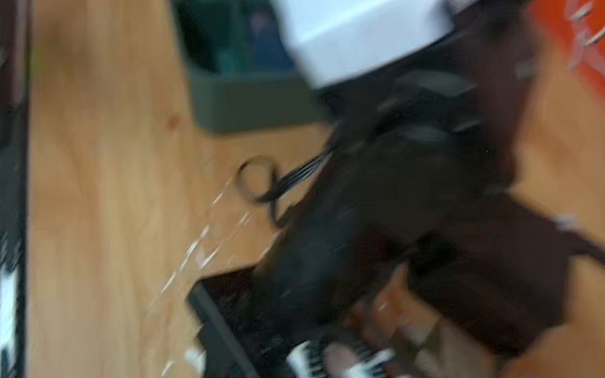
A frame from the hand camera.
Q1. How far is point x=550, y=137 from where the picture was taken?
A. 51.1 cm B. 236.3 cm C. 85.1 cm D. 141.8 cm
A1. A.

Q2. How much is the distance from point x=560, y=93 to point x=379, y=105?
A. 94.6 cm B. 54.3 cm C. 165.0 cm
A2. B.

Q3. From the camera's point of view, which is nearer: point x=538, y=266 or point x=560, y=93?
A. point x=538, y=266 B. point x=560, y=93
A3. A.

Q4. Quick sanity check: point x=205, y=153 more than 60 cm out from the camera?
A. No B. Yes
A4. A.

Q5. Depth estimate for point x=195, y=234, please.
A. 18.9 cm B. 36.6 cm
A5. B.

